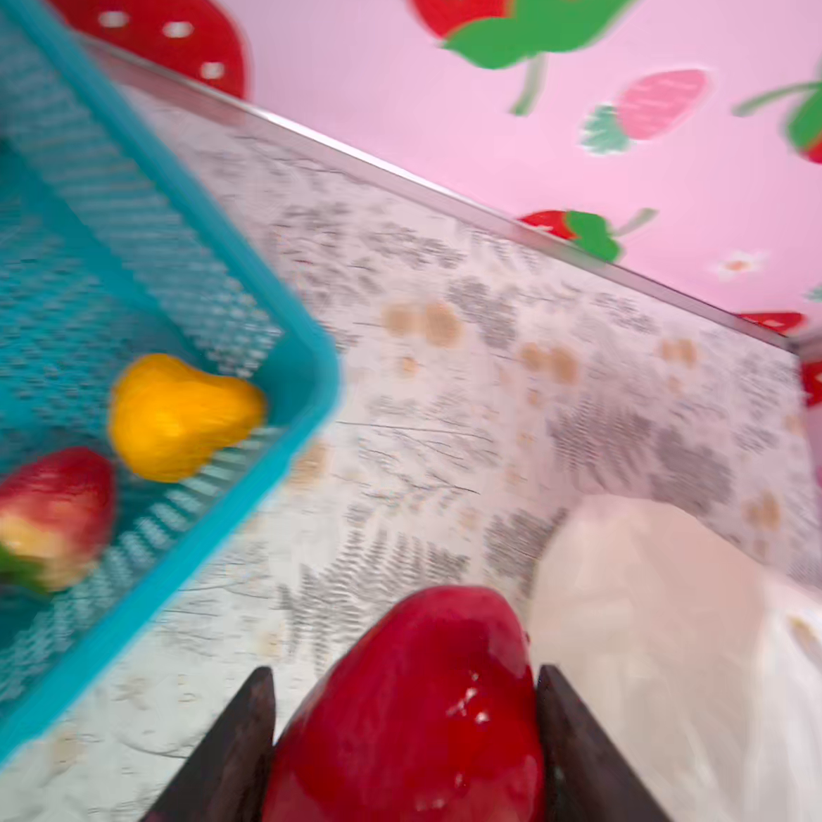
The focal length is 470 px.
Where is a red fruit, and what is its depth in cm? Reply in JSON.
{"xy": [409, 738], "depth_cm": 7.2}
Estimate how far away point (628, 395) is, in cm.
52.5
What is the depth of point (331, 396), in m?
0.256
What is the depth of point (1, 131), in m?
0.288
